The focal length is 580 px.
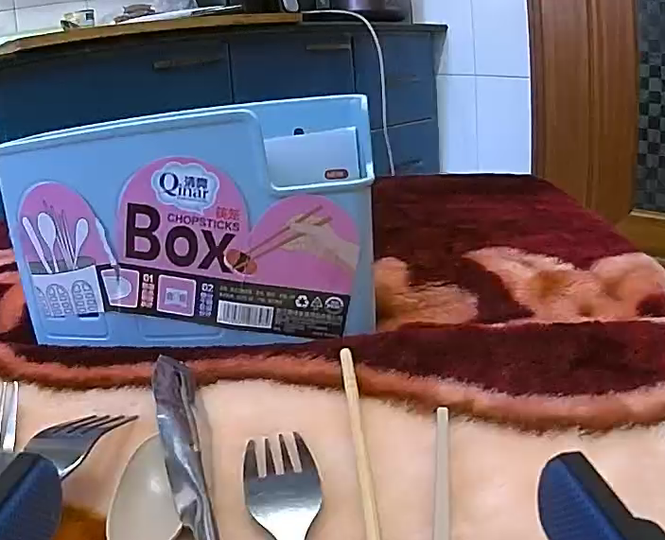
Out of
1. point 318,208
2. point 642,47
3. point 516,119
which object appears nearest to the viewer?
point 318,208

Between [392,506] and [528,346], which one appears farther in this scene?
[528,346]

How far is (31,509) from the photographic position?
3.46 inches

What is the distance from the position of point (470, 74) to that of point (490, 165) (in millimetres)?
268

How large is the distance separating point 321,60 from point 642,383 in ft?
3.72

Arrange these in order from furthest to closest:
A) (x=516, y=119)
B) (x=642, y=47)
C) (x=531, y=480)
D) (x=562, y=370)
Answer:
(x=516, y=119) > (x=642, y=47) > (x=562, y=370) > (x=531, y=480)

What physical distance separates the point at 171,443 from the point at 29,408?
0.08m

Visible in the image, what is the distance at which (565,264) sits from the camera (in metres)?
0.33

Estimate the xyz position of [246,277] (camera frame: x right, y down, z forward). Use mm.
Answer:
(-39, 3, 263)

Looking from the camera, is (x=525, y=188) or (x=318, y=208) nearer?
(x=318, y=208)

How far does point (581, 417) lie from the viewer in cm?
19.8

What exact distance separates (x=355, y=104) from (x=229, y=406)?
16.1 cm

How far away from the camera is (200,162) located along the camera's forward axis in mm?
245

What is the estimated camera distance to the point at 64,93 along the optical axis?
2.577 ft

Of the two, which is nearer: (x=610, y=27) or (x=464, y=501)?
(x=464, y=501)

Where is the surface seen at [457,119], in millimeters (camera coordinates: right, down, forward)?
(365, -437, 1624)

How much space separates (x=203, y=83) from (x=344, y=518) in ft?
3.12

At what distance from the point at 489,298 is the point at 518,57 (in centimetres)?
133.2

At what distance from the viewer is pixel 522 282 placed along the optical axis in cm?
32.3

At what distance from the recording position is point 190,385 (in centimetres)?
23.0

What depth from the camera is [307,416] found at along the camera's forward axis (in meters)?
0.21

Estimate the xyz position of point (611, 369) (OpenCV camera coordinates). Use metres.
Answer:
(0.119, 0.041, 0.224)

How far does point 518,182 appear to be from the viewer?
0.52 m
